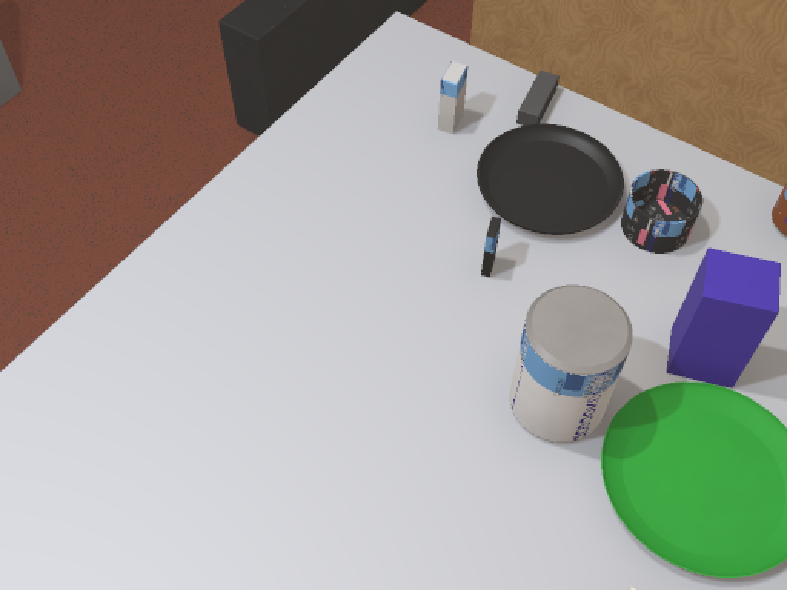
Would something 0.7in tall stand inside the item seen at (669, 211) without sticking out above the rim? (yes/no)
Yes.

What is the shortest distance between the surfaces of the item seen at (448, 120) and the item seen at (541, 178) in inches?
1.6in.

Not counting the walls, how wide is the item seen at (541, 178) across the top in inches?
5.2in.

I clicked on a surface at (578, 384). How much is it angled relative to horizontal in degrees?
90 degrees.

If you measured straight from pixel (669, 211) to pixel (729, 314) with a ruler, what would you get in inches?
7.7in.

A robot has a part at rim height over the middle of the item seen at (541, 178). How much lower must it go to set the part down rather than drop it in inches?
0.4in.

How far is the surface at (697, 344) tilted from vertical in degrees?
0 degrees.

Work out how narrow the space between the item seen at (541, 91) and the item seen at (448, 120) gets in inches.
2.1in.

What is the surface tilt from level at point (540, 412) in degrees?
90 degrees.

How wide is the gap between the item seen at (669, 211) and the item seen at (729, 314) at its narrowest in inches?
3.1in.

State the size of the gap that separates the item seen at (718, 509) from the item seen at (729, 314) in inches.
0.3in.

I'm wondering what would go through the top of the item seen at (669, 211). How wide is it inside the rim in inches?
2.3in.

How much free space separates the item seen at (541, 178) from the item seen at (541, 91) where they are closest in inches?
0.2in.

